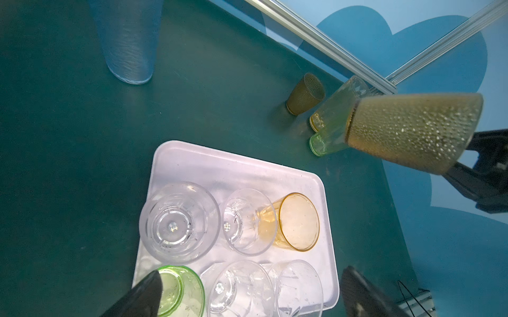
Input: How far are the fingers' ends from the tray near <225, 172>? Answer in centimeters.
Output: roughly 24.3 cm
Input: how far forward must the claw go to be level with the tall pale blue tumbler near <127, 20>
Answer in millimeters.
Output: roughly 199 mm
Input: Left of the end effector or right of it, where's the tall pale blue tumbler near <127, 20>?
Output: left
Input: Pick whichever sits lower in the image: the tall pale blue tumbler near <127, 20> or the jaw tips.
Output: the jaw tips
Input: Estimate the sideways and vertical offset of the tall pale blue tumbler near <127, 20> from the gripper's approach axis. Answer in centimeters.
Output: 13.8 cm to the left, 14.5 cm up
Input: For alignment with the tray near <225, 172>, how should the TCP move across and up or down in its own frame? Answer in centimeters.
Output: 4.4 cm to the left, 5.5 cm down
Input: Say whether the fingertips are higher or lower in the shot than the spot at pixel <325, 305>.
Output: higher
